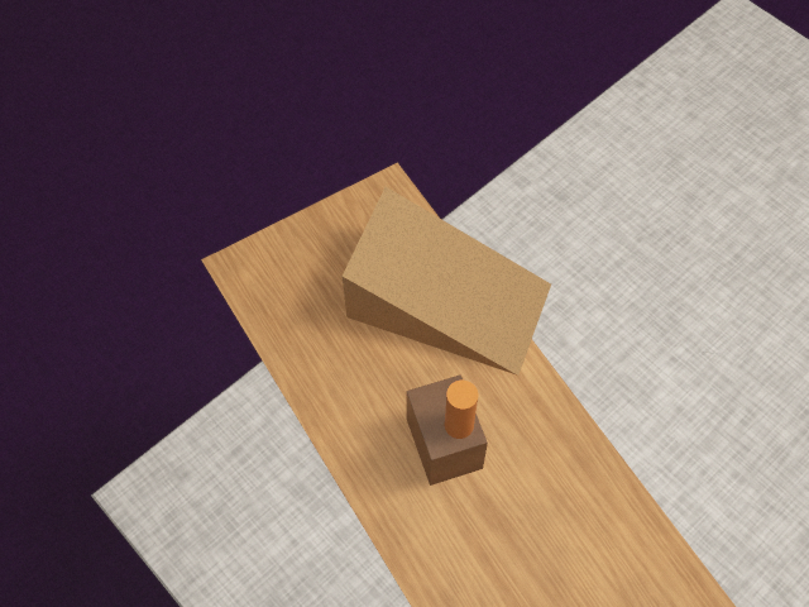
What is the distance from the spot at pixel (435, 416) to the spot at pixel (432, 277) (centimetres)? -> 15.4 cm
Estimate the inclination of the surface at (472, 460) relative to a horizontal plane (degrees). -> 90 degrees
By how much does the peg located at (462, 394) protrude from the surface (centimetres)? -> 6.5 cm
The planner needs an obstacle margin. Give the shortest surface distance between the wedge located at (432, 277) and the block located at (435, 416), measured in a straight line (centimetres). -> 4.9 cm
